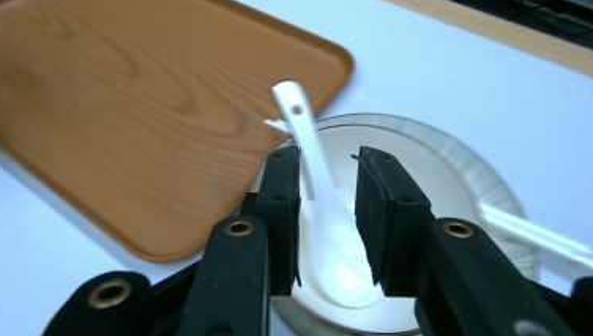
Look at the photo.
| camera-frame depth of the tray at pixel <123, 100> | 30 centimeters |
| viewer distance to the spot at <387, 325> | 19 centimeters |
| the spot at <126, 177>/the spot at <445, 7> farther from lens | the spot at <445, 7> |
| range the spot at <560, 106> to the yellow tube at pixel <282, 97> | no yellow tube in view |
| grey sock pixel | not in the image |
